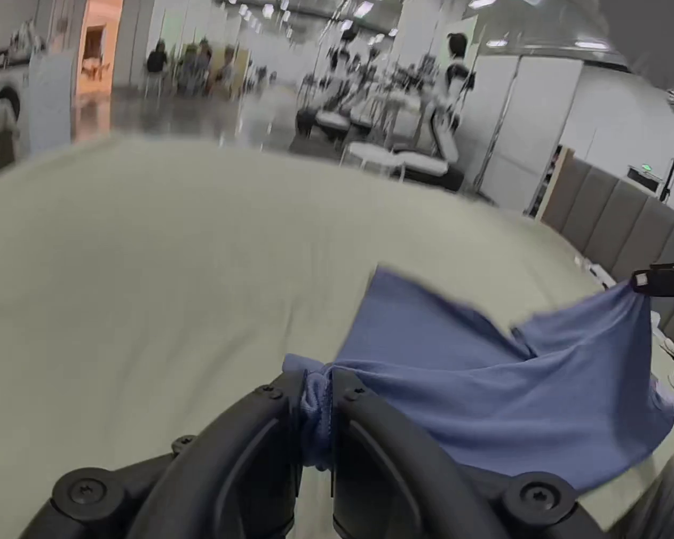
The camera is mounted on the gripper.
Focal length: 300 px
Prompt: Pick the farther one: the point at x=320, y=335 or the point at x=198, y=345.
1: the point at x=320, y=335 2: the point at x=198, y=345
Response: 1

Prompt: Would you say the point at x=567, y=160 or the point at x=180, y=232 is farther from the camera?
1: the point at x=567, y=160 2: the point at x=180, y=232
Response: 1

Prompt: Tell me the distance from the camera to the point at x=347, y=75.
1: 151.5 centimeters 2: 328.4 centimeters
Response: 2

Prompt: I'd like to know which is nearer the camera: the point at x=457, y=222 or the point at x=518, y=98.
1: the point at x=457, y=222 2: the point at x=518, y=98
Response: 1

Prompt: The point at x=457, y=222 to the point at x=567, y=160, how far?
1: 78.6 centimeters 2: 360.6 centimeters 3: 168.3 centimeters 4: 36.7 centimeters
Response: 1

